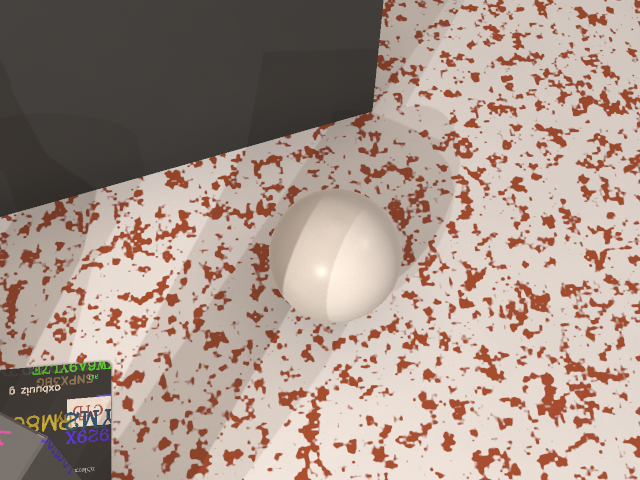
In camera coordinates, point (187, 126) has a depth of 460 millimeters.
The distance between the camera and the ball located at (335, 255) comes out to 405 millimeters.
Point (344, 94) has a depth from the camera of 481 millimeters.
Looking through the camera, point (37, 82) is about 401 millimeters away.
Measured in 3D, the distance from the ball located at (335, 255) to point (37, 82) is 136 millimeters.
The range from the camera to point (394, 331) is 448 millimeters.
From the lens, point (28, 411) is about 429 millimeters away.
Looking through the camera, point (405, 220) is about 474 millimeters away.
